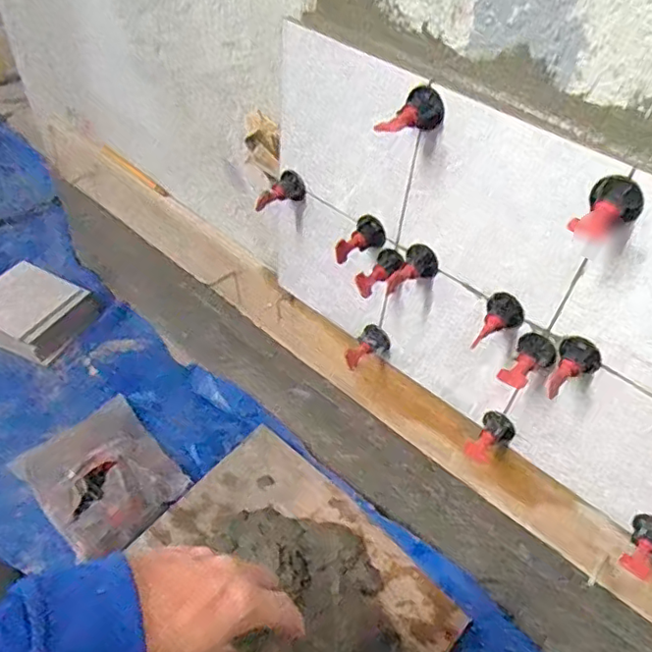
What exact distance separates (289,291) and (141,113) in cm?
36.0

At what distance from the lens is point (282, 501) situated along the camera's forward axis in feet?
2.895

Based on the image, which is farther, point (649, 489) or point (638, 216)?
point (649, 489)

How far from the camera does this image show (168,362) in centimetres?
107.7

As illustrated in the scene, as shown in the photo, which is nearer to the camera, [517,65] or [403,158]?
[517,65]

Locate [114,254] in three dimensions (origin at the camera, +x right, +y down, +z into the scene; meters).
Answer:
(-0.425, -0.143, 1.148)

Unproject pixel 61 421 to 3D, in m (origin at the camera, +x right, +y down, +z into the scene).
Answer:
(-0.470, 0.170, 1.015)

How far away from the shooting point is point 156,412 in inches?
38.74

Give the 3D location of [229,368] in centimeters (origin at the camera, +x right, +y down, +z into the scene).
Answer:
(-16.9, 7.5, 99.8)

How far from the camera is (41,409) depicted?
1.014m

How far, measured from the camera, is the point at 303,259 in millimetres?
635

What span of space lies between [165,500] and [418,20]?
736 mm

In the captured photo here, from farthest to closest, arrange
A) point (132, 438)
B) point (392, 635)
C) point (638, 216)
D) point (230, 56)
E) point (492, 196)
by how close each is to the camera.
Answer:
point (132, 438) → point (392, 635) → point (230, 56) → point (492, 196) → point (638, 216)

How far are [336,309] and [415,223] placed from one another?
17.5 centimetres

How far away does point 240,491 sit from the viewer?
891 millimetres

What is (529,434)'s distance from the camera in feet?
1.732

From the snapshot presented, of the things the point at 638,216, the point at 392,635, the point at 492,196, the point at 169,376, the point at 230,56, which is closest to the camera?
the point at 638,216

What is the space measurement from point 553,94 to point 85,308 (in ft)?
3.127

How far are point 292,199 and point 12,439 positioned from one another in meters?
0.725

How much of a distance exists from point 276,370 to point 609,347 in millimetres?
548

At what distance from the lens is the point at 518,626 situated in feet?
2.473

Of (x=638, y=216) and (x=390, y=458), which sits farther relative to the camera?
(x=390, y=458)

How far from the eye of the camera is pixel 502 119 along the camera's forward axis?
38.8 cm
